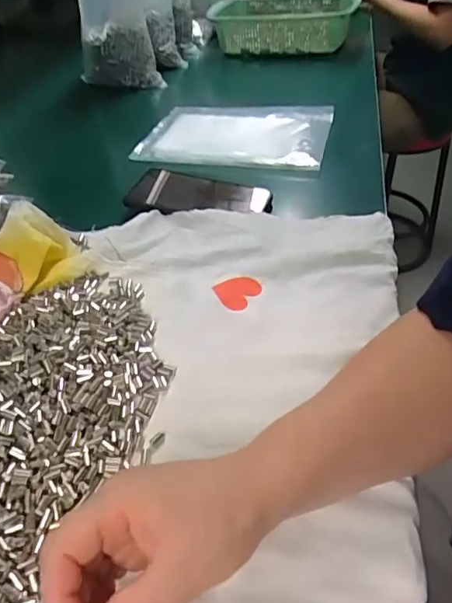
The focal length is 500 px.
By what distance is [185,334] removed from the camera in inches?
16.70

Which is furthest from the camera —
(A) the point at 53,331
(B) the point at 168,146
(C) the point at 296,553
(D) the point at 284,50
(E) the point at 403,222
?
(E) the point at 403,222

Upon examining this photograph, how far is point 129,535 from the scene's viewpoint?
8.79 inches

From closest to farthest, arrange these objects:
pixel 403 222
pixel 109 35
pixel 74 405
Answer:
pixel 74 405 < pixel 109 35 < pixel 403 222

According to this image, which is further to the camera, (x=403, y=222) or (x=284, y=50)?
(x=403, y=222)

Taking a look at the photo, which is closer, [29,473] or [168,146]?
[29,473]

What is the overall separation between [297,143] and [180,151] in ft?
0.53

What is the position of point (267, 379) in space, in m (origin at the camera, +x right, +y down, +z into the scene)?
(0.032, 0.061, 0.387)

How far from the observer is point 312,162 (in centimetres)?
63.5

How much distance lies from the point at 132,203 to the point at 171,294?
16.6 cm

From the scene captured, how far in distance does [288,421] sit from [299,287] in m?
0.20

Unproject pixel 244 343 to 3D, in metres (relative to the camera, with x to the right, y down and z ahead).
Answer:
(0.015, 0.035, 0.413)

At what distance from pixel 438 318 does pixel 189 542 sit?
0.664ft

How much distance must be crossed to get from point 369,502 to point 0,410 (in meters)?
0.25

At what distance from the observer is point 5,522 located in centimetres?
29.7

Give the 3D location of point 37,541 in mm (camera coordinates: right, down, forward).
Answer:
(-111, 141, 293)

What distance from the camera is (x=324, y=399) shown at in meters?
0.30

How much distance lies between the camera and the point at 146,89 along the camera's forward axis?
949mm

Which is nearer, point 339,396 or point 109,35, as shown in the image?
point 339,396

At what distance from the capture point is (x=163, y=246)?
525 millimetres

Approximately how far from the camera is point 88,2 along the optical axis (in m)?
0.85

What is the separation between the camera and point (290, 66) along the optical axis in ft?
3.27

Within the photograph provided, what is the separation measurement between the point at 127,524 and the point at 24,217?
350 millimetres
